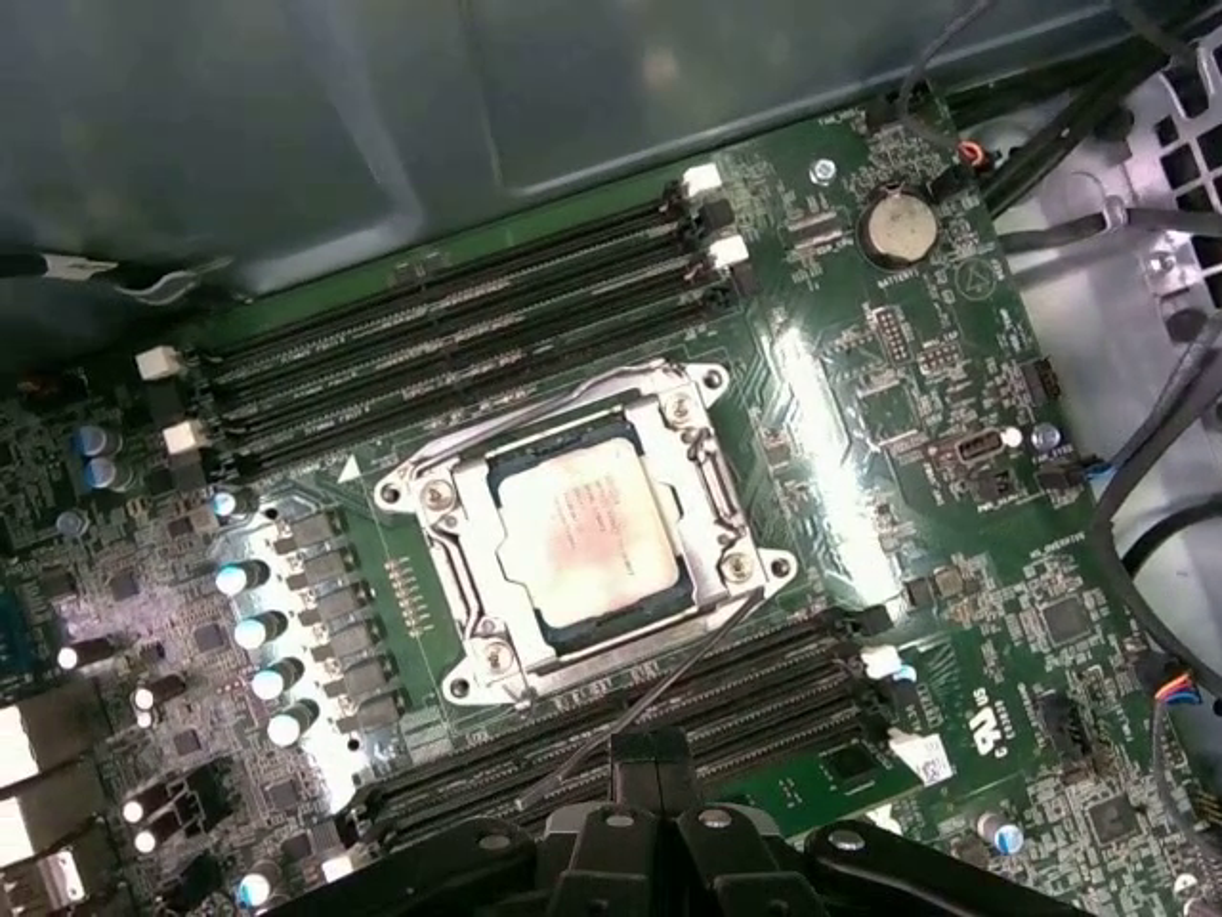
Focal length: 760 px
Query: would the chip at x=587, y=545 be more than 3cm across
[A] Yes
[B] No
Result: A
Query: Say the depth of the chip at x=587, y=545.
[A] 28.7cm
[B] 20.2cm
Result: B
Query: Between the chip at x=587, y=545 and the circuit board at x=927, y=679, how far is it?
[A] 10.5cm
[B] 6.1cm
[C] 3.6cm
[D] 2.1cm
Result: A
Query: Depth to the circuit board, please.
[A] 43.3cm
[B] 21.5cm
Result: B
